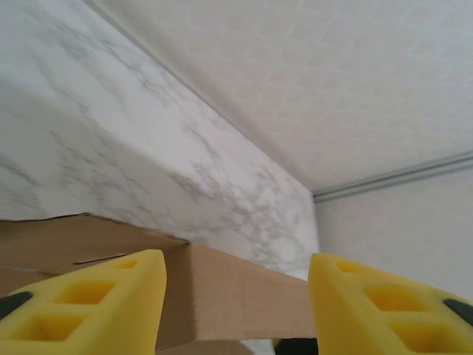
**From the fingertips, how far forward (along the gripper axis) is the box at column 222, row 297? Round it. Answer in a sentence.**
Projected onto the approach axis, the distance from the fingertips to the box at column 222, row 297 comes to 4 cm.

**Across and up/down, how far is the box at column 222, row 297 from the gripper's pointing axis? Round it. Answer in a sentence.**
The alignment correction needed for the box at column 222, row 297 in the gripper frame is 1 cm left and 7 cm down.

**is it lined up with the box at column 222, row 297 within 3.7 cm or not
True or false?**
False

